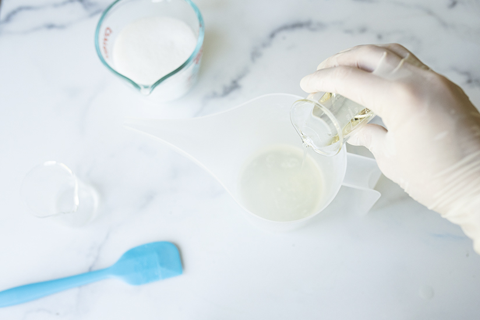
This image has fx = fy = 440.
Camera distance of the small glass container at (327, 121) (millimeters)?
397

width of the white powder (millimeters)?
88

To grasp the plastic pitcher handle at (362, 180), what opening width is needed (millimeters)?
35

Would the white liquid in pitcher go between two walls 50 millimeters apart? True or false?
False.

To pick up the small glass container at (327, 121), how wide is it across (millimeters)?
57

